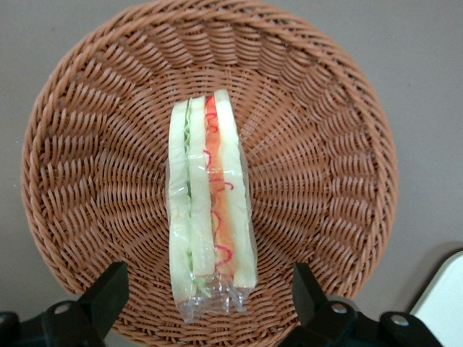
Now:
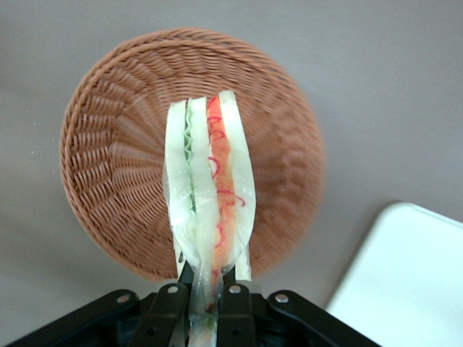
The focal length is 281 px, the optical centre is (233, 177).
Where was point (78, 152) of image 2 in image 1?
[50, 162]
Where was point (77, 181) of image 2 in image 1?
[45, 204]
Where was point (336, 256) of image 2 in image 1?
[382, 310]
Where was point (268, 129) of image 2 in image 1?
[313, 144]
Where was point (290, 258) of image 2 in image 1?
hidden
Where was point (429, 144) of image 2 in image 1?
out of view
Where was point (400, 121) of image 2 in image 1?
out of view
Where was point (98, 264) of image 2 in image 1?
hidden
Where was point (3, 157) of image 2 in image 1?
out of view
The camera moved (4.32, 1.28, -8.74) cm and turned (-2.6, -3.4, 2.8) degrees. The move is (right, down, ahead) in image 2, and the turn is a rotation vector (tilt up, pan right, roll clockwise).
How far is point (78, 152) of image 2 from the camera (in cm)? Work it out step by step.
Same point in image 1: (50, 162)
Lens distortion: small
Without the rotation = (50, 162) rotated by (2.6, 3.4, -2.8) degrees = (72, 158)
Disparity in x = 72 - 78 = -6 px, too small to triangulate
Estimated depth ~ 31.9 cm
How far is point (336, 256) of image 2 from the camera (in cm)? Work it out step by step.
Same point in image 1: (382, 310)
Lens distortion: small
Without the rotation = (382, 310) rotated by (2.6, 3.4, -2.8) degrees = (407, 291)
Disparity in x = 407 - 336 = 71 px
Pixels from centre = 407 - 233 = 174 px
Depth = (focal length * move right - pixels from centre * move ahead) / disparity = (281 * 4.32 - 174 * (-8.74)) / 71 = (1213.92 - (-1520.76)) / 71 = 2734.68 / 71 = 38.5 cm
